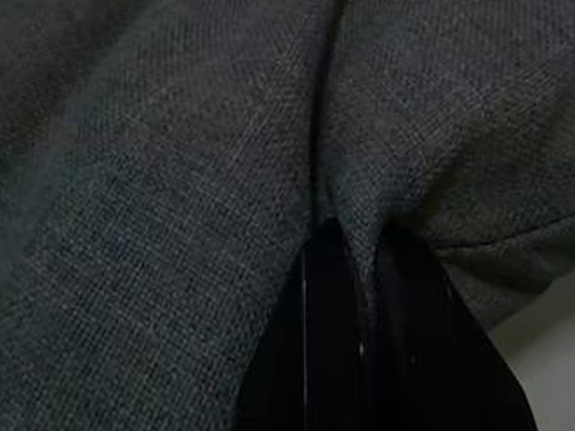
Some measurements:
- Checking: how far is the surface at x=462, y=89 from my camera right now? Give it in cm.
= 10.3
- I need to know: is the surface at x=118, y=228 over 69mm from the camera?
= yes
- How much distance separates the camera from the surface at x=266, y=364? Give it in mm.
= 83
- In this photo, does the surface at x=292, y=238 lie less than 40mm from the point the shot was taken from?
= no
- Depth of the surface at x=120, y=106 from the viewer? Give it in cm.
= 10.9
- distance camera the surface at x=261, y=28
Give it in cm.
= 11.6
